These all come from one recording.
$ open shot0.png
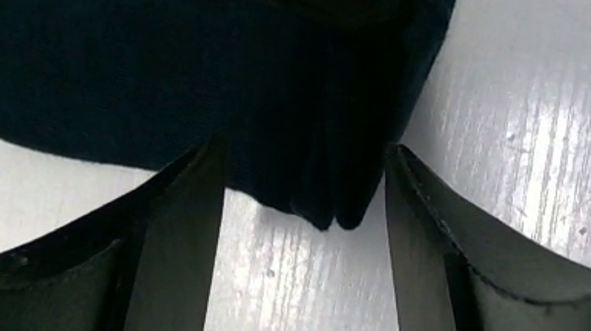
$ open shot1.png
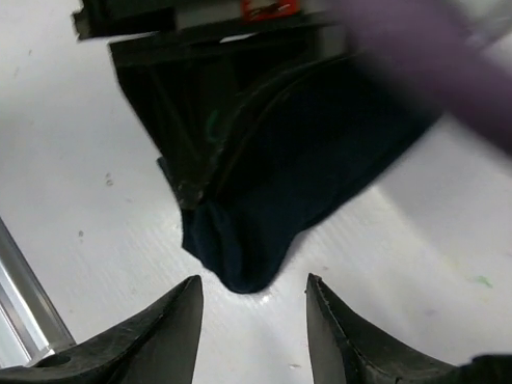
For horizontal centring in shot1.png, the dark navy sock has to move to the left.
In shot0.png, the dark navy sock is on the left.
